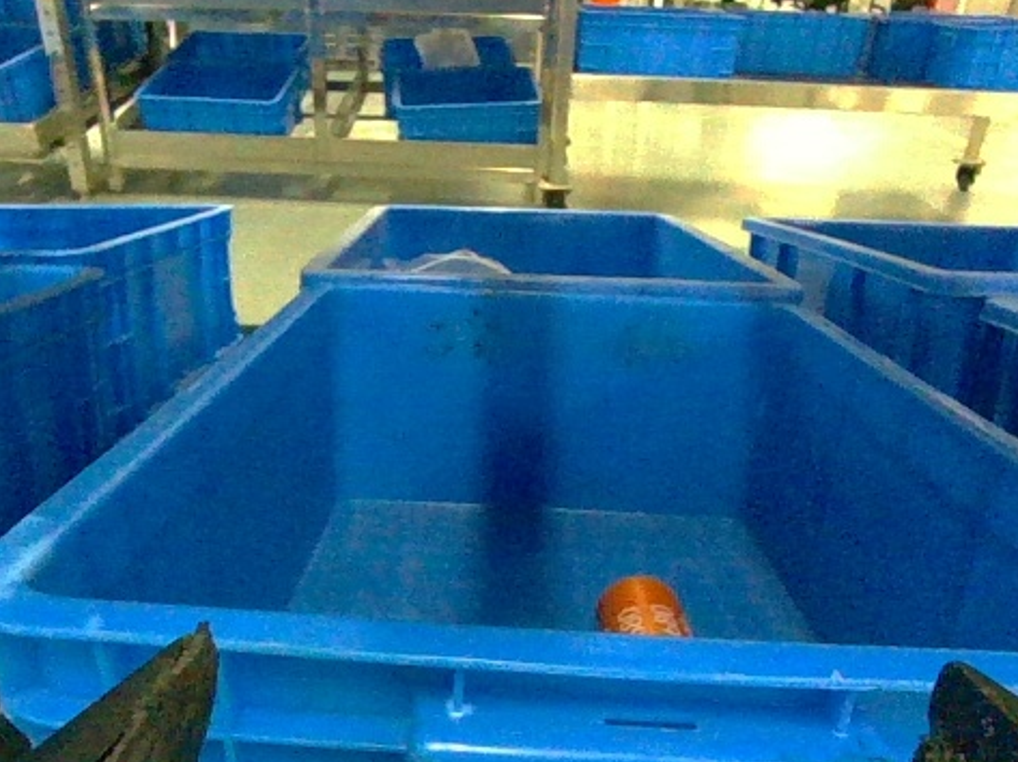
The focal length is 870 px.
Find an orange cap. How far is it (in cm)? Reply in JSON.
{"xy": [638, 605], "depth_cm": 41.8}
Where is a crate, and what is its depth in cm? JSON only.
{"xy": [397, 545], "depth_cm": 56.1}
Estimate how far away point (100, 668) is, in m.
0.191
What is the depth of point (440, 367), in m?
0.582
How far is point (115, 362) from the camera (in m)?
0.698
